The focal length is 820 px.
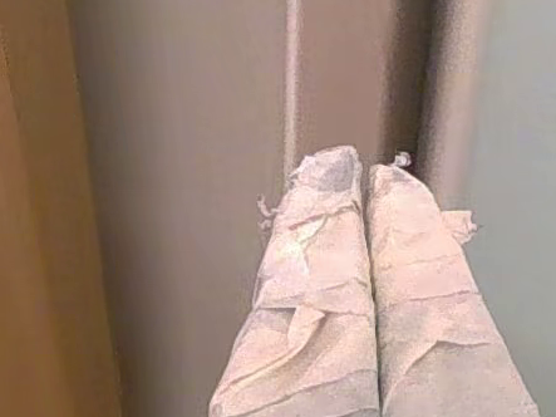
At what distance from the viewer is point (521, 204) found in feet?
1.360

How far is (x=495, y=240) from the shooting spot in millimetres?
430

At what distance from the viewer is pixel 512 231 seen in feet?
1.391

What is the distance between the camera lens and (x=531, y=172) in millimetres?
405

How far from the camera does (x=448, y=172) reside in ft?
1.394

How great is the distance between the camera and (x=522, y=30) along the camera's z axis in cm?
37.2
